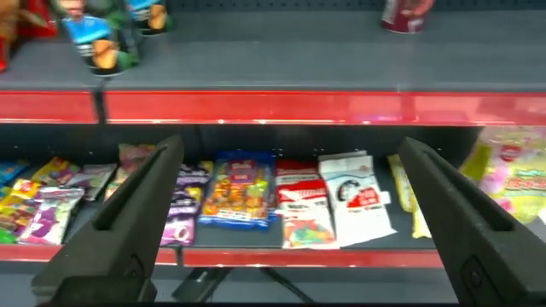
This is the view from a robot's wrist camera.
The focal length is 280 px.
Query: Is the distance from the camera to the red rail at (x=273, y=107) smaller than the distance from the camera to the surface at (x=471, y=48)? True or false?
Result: true
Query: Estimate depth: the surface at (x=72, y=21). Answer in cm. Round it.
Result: 32
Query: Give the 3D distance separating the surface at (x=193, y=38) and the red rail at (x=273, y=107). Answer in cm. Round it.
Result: 22
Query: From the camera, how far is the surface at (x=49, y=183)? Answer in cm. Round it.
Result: 76
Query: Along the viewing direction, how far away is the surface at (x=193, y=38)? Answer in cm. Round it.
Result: 46
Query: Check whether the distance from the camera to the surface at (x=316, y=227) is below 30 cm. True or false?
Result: false
